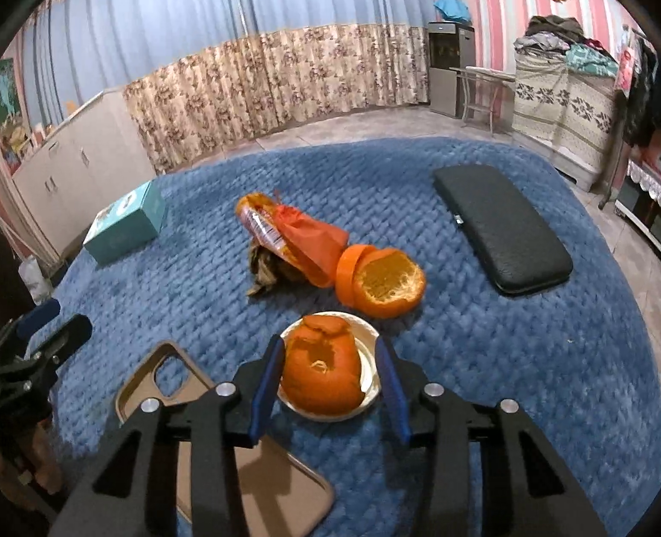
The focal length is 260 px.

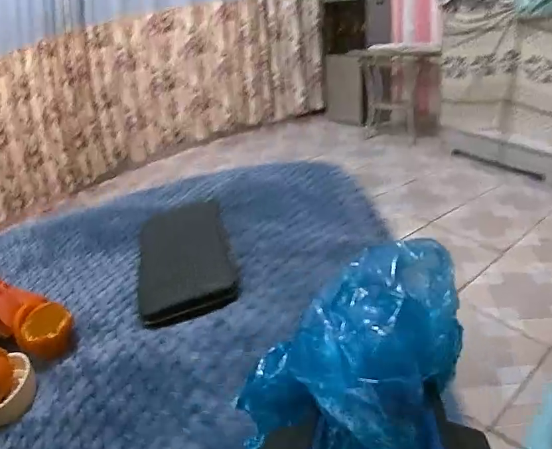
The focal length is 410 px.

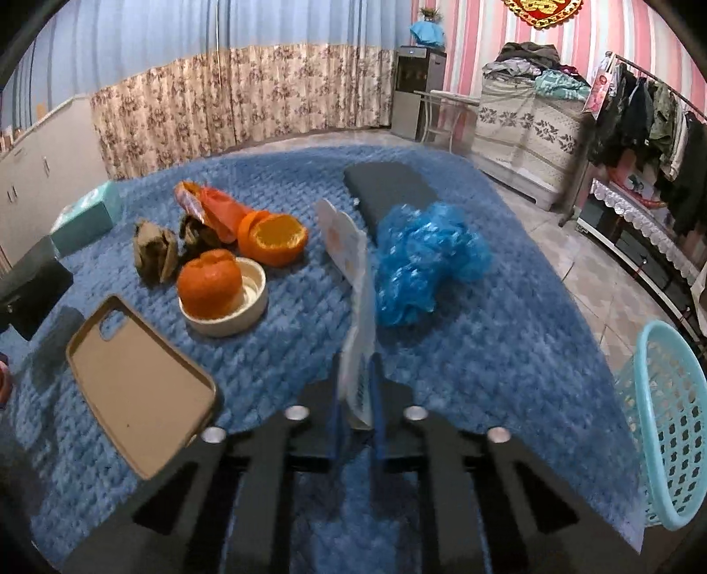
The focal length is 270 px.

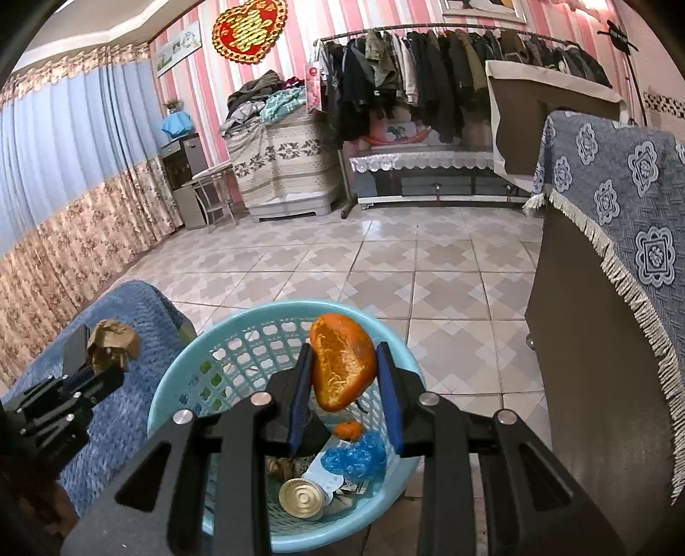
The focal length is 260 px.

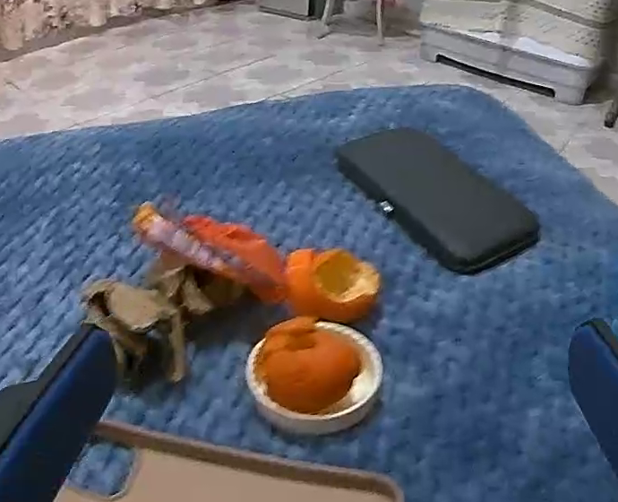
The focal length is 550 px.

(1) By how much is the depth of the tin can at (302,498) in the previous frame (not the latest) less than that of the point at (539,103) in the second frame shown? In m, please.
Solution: 1.258
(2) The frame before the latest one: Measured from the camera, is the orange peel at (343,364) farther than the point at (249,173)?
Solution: No
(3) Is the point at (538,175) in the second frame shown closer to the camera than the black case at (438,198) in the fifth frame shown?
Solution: No
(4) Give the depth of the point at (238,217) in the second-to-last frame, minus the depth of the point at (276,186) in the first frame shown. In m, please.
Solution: 2.163
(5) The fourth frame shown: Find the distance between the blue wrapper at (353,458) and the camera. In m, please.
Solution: 0.291
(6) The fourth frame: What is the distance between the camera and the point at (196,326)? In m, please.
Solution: 1.127
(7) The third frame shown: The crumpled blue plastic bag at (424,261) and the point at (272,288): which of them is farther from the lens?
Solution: point at (272,288)
